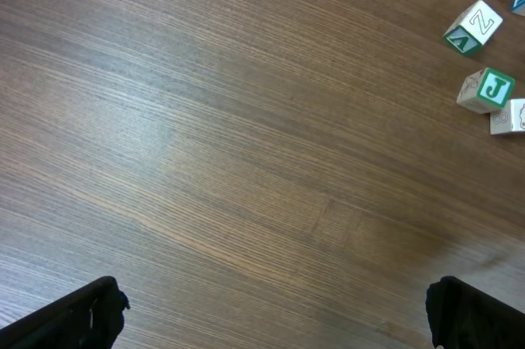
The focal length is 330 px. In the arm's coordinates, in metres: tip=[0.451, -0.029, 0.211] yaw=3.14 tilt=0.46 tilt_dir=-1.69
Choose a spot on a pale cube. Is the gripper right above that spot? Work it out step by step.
Pale cube: at (520, 118)
Going straight down, the gripper lands at: (265, 213)
Offset right in the picture ≈ 0.239 m
Offset up in the picture ≈ 0.093 m
Picture right, in the arm's axes = (cos(yaw), sin(yaw)) = (cos(3.14), sin(3.14)) = (-1.000, 0.002)
Picture up, in the arm's axes = (-sin(yaw), cos(yaw)) = (-0.002, -1.000)
Move = offset right * picture right + offset up * picture up = 0.239 * (-1.000, 0.002) + 0.093 * (-0.002, -1.000) = (-0.239, -0.093) m
Target = tip + move = (0.451, -0.029) + (-0.239, -0.093) = (0.212, -0.122) m
Length of the move = sqrt((-0.239)^2 + (-0.093)^2) = 0.256 m
Lined up (within 0.02 m)? 0.256 >= 0.02, so no
